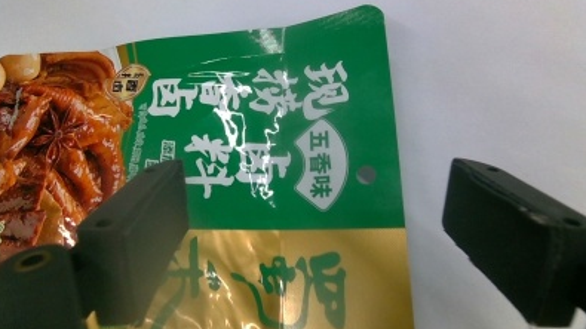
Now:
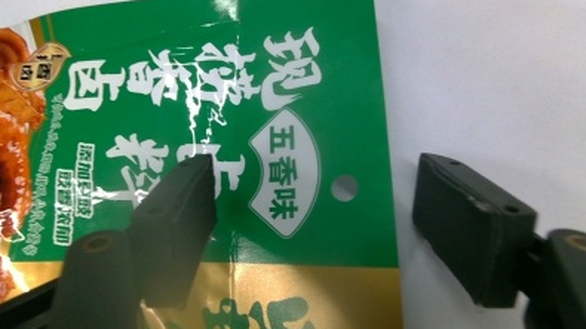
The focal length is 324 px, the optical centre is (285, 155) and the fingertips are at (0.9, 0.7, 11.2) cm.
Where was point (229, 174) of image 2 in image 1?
[278, 166]
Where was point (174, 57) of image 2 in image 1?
[235, 78]
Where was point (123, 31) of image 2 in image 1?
[194, 58]
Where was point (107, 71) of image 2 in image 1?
[183, 87]
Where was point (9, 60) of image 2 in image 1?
[99, 76]
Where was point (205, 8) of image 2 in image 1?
[258, 42]
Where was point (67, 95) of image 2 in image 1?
[151, 104]
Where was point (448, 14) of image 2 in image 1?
[440, 54]
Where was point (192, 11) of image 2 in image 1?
[247, 44]
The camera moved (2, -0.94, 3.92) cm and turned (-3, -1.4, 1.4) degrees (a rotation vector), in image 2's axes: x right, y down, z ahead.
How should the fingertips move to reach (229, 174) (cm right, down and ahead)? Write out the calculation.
Same point in image 1: (278, 166)
Lens distortion: small
Corrected for the turn = (278, 166) rotated by (3, 1.4, -1.4) degrees = (286, 149)
Shift in x = 286 - 229 = 57 px
Pixels from centre = 286 - 285 = 1 px
Depth = (focal length * move right - pixels from centre * move ahead) / shift = (324 * 2 - 1 * 3.92) / 57 = (648 - 3.92) / 57 = 644.08 / 57 = 11.3 cm
Right of the camera = (x - centre x) * depth / focal length = (229 - 285) * 11.3 / 324 = -2.0 cm
Down from the camera = (y - centre y) * depth / focal length = (174 - 155) * 11.3 / 324 = 0.7 cm
From the fingertips = (right, down, depth) - fingertips = (-2.0, 0.7, 11.3) - (0.9, 0.7, 11.2) = (-2.9, 0.0, 0.1) cm
Would the fingertips close on that exact spot? maybe
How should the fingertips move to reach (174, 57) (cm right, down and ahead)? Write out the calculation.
Same point in image 1: (235, 78)
Lens distortion: small
Corrected for the turn = (235, 78) rotated by (3, 1.4, -1.4) degrees = (240, 61)
Shift in x = 240 - 174 = 66 px
Pixels from centre = 240 - 285 = -45 px
Depth = (focal length * move right - pixels from centre * move ahead) / shift = (324 * 2 - (-45) * 3.92) / 66 = (648 - (-176.4)) / 66 = 824.4 / 66 = 12.5 cm
Right of the camera = (x - centre x) * depth / focal length = (174 - 285) * 12.5 / 324 = -4.3 cm
Down from the camera = (y - centre y) * depth / focal length = (57 - 155) * 12.5 / 324 = -3.8 cm
From the fingertips = (right, down, depth) - fingertips = (-4.3, -3.8, 12.5) - (0.9, 0.7, 11.2) = (-5.2, -4.5, 1.3) cm
Would the fingertips close on that exact spot? no
